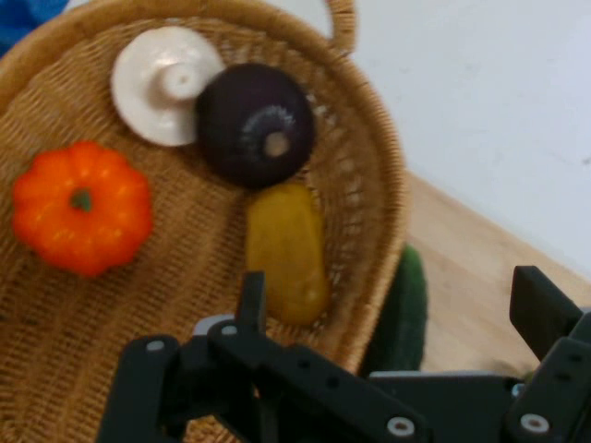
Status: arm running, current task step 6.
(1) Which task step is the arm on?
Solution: The arm is on task step 6.
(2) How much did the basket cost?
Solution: Can't tell from the photo.
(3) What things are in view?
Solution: A wicker basket holds an orange pumpkin, a white mushroom, a round dark purple vegetable and a yellowish-brown oblong item, with a dark green vegetable outside it, a bit of something blue in the corner and black gripper parts in front.
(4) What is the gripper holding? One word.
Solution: Nothing
(5) Depth of the pumpkin @ (81, 208) from the viewer? Report lengths in millimeters. Digits only.
Solution: 329
